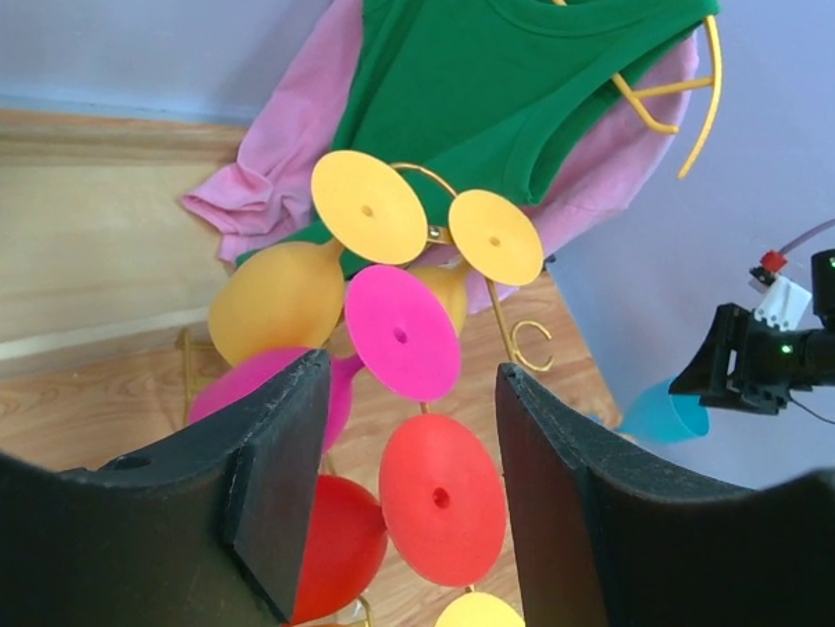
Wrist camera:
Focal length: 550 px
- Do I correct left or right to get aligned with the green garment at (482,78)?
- Right.
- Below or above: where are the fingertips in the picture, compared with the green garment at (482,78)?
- Below.
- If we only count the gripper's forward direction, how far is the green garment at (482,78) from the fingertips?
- 38.7 centimetres.
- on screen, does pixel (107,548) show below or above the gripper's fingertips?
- Below.
